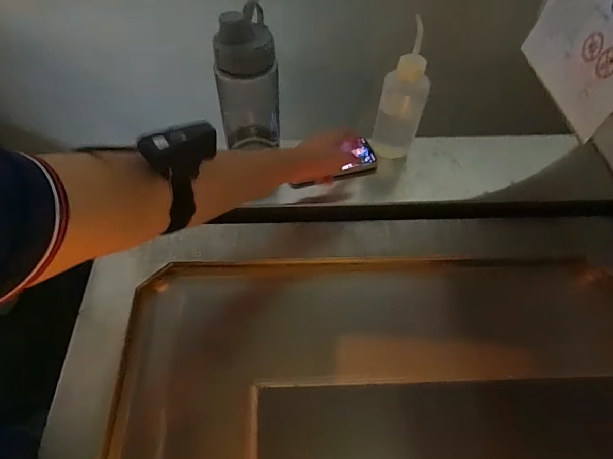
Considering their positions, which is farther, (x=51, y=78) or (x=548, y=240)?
(x=51, y=78)

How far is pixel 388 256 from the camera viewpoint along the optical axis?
61.8cm

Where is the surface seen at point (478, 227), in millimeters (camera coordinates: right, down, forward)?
(287, -2, 659)

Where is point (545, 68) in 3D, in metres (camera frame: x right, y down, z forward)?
(0.319, -0.216, 0.540)

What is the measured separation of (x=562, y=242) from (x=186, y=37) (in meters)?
1.203

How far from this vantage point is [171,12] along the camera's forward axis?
118.1 cm

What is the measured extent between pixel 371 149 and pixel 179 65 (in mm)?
935

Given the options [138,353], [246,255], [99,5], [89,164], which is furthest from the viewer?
[99,5]

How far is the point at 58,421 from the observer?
44.3cm

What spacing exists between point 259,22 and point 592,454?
28.74 inches

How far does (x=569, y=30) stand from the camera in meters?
0.497

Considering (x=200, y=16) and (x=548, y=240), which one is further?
(x=200, y=16)

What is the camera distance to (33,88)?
1.303m

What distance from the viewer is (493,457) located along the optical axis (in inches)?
21.79

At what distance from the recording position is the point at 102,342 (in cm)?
51.0

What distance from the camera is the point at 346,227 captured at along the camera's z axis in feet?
2.114

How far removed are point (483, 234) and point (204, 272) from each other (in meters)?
0.464

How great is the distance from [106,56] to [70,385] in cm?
117.3

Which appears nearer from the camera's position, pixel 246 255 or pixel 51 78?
pixel 246 255

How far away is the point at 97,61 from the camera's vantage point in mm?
1284

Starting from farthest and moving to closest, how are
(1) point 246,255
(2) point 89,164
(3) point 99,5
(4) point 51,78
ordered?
(4) point 51,78, (3) point 99,5, (1) point 246,255, (2) point 89,164

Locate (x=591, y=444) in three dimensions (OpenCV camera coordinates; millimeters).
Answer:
(380, 288, 520)

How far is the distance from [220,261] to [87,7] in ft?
3.305
